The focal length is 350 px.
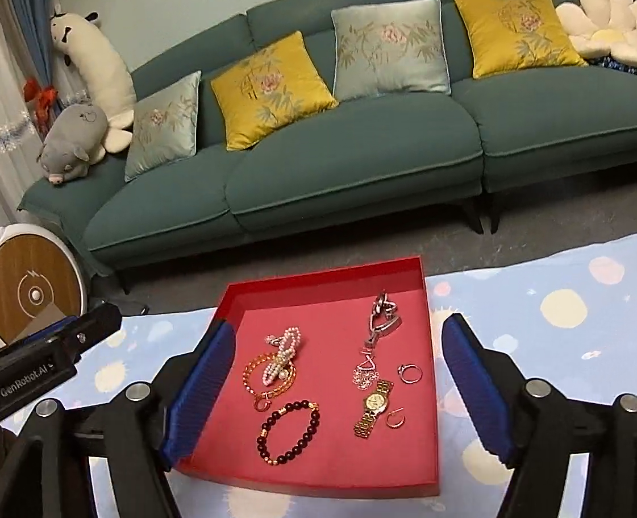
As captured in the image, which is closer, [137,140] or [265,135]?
[265,135]

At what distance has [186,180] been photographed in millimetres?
1074

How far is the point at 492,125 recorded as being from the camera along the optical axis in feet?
2.451

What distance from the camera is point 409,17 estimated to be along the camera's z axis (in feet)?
3.181

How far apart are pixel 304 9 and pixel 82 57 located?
126.4 centimetres

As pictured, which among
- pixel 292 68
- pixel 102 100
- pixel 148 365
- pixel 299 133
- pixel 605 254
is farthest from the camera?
pixel 102 100

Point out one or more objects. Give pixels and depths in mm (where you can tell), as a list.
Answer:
- red tray [427,431]: 258 mm
- pearl strand [283,353]
- orange bangle [257,377]
- sparkly pendant [366,376]: 325 mm
- dark bead bracelet [289,432]
- gold watch [373,409]: 288 mm

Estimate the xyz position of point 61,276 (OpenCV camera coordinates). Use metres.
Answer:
(-0.999, 0.095, 1.093)

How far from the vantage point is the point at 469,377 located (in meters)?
0.090

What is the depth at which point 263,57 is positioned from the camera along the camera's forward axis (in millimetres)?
1171

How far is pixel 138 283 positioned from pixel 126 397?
1.577m

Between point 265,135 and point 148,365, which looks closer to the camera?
point 148,365

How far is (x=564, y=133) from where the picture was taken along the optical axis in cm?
67.6

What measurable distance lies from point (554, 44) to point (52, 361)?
1.364 m

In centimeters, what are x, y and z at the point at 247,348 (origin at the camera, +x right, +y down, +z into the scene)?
(-8.5, 10.8, 40.5)

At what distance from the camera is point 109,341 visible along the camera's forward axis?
1.635ft

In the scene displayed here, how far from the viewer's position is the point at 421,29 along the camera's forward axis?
966 millimetres

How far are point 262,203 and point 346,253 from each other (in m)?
0.354
